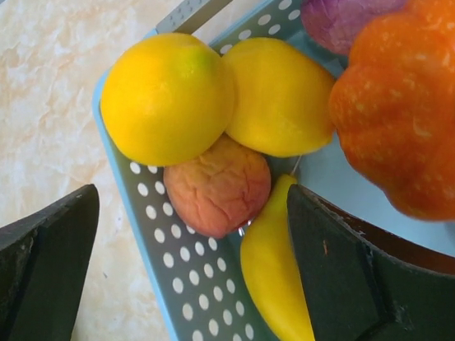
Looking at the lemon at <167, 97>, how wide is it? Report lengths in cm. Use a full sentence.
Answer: The physical width of the lemon at <167, 97> comes out to 7.1 centimeters.
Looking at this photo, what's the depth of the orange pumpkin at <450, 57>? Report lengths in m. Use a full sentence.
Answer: The distance from the camera to the orange pumpkin at <450, 57> is 0.103 meters.
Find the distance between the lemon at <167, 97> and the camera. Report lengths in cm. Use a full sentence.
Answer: The distance from the camera to the lemon at <167, 97> is 16.3 centimeters.
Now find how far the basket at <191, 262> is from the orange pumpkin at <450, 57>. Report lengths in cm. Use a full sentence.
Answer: The estimated distance from the basket at <191, 262> to the orange pumpkin at <450, 57> is 16.9 centimeters.
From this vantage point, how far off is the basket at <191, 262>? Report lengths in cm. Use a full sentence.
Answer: The basket at <191, 262> is at a depth of 21.6 centimeters.
